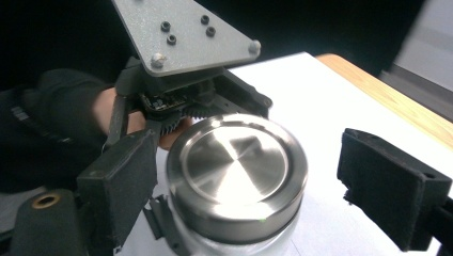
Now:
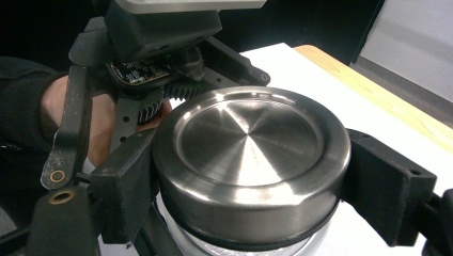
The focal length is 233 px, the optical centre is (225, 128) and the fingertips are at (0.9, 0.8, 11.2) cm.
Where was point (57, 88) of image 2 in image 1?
[104, 97]
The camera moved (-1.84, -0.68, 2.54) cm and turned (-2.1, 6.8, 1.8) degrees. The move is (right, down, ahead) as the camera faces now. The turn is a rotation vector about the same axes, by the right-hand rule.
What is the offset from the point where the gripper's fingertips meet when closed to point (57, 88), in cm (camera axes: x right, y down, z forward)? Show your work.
Match in image 1: (104, 97)
Lens distortion: small
Corrected for the turn = (104, 97) rotated by (2.1, -6.8, -1.8) degrees = (64, 90)
Shift in x = 64 - 57 = 7 px, too small to triangulate
Estimated depth ≈ 17.3 cm
Right of the camera ≈ -12.7 cm
Down from the camera ≈ -3.1 cm
From the fingertips = (right, down, depth) - fingertips = (-12.7, -3.1, 17.3) - (0.9, 0.8, 11.2) = (-13.6, -3.9, 6.1) cm
Would closing now pinch that exact spot? no
